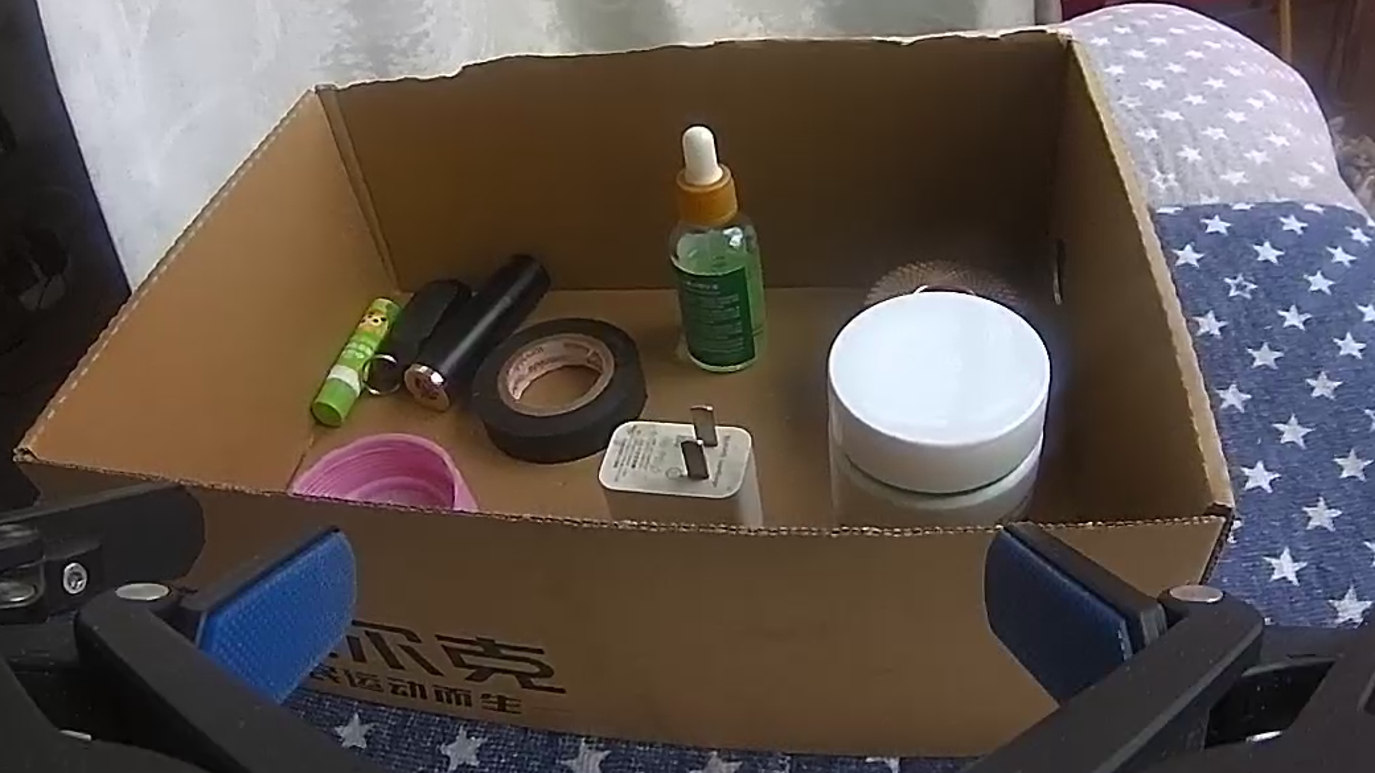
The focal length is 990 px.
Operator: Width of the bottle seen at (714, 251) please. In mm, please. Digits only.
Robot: 31
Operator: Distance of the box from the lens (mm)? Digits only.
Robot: 219
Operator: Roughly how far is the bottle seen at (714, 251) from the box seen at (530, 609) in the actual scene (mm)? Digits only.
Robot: 164
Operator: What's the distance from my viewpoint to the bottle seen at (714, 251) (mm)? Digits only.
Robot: 349
